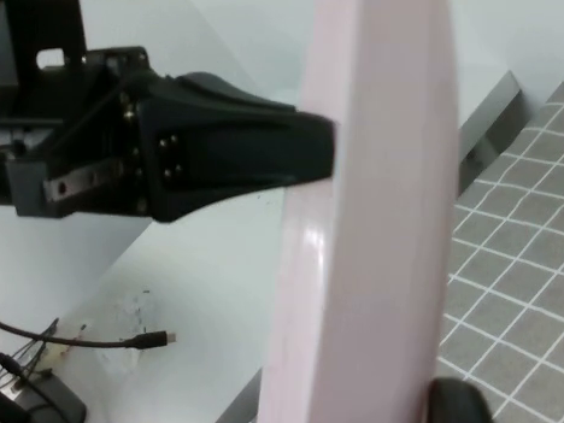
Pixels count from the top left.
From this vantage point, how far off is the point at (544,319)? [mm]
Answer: 594 millimetres
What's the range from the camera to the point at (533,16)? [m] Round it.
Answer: 0.80 metres
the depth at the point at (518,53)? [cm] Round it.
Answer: 88 centimetres
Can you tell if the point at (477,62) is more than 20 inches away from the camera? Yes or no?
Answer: Yes
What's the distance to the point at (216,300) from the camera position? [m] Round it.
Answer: 1.00 metres
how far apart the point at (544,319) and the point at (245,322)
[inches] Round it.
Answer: 16 inches
